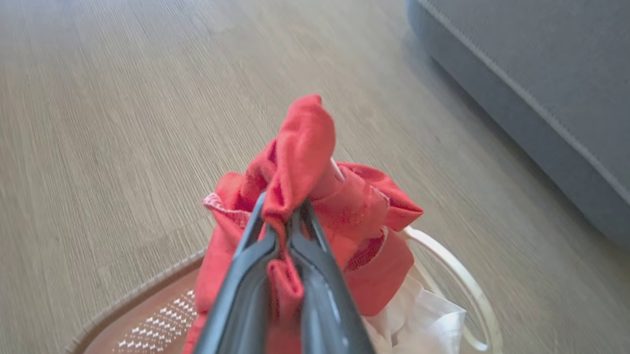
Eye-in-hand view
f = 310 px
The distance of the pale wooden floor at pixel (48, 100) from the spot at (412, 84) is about 59.2 centimeters.
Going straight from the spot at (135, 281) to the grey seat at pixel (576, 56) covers 55.6 centimeters.
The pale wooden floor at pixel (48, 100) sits 43.7 centimeters from the camera.
